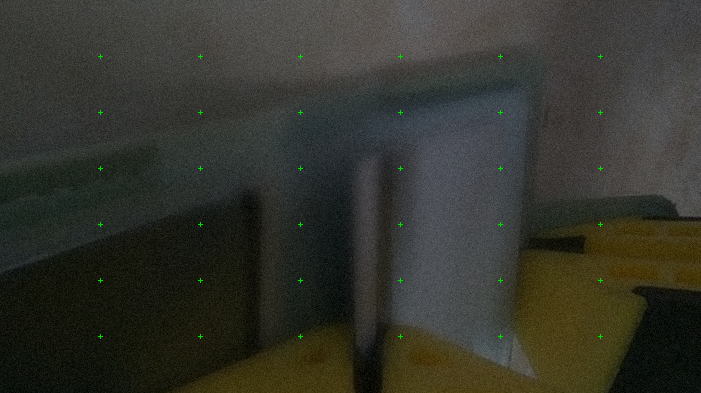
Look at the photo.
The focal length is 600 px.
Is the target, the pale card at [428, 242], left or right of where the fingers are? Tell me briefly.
right
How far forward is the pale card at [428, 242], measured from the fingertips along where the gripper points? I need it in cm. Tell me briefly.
2.8 cm or so.
